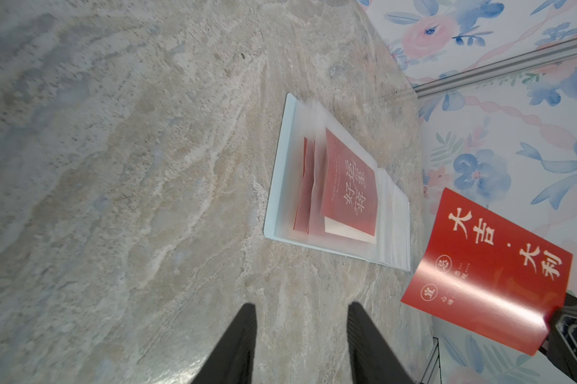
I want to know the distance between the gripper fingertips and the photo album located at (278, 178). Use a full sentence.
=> The photo album located at (278, 178) lies roughly 15.2 cm from the fingertips.
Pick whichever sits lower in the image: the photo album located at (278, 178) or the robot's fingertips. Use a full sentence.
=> In the image, the robot's fingertips appear lower than the photo album located at (278, 178).
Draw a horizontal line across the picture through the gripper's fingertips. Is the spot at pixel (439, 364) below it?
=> Yes.
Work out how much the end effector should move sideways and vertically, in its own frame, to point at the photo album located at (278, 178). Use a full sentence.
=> To center the photo album located at (278, 178) on the tool axis, the gripper moves 2.4 cm left and 2.3 cm down.
